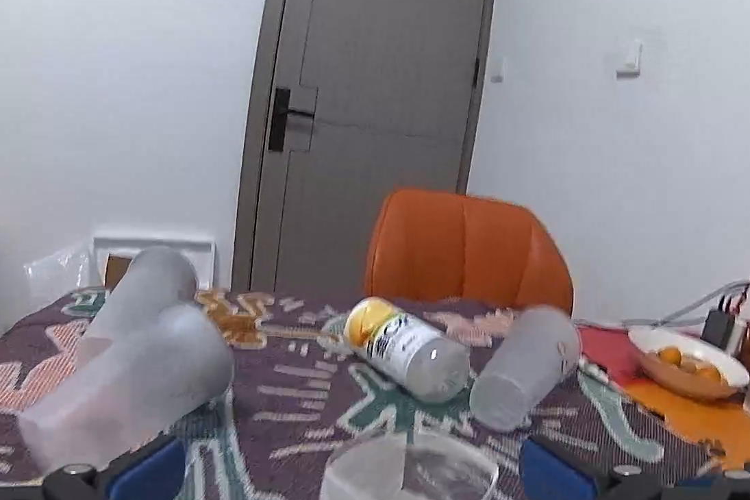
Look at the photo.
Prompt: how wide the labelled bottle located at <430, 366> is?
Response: Just about 6.1 cm.

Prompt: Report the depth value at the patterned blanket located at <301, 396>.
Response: 44.2 cm.

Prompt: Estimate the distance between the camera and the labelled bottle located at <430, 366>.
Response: Estimated at 44.5 cm.

